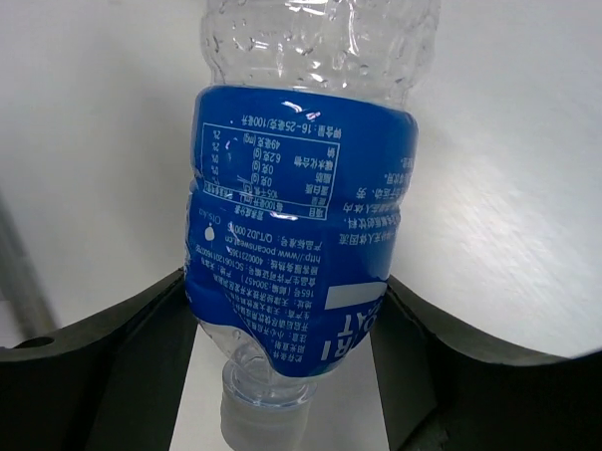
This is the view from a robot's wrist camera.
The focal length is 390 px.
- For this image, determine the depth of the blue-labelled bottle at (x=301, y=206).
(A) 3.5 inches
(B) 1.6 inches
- (A) 3.5 inches
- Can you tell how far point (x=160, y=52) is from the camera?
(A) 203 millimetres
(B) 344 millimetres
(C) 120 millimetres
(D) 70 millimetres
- (B) 344 millimetres
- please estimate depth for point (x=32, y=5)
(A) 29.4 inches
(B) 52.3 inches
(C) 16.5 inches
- (C) 16.5 inches
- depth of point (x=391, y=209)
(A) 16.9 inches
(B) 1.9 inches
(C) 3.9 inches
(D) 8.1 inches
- (C) 3.9 inches
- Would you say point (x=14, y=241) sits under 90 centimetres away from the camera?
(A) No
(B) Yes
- (B) Yes
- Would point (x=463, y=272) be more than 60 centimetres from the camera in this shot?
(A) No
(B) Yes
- (A) No
